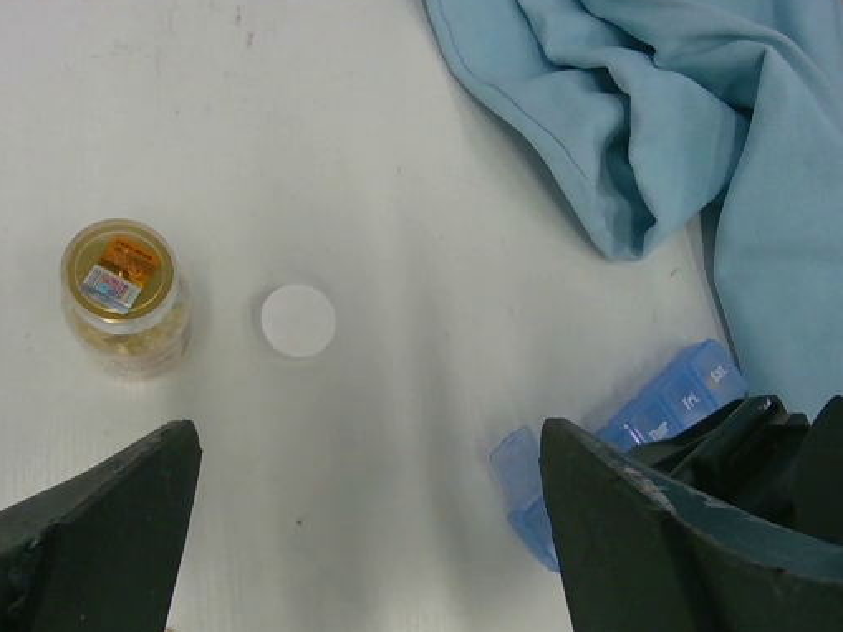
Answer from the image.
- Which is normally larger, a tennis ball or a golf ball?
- A tennis ball is normally larger than a golf ball.
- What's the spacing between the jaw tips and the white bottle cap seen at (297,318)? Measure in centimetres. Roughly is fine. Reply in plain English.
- approx 20 centimetres
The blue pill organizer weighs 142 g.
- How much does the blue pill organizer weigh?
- 142 g
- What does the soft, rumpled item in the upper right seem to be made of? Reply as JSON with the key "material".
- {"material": "fabric"}
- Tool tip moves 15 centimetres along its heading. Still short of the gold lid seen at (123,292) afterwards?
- no
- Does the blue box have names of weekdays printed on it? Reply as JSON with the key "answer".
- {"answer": "yes"}
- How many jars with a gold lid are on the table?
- There is one jar with a gold lid.
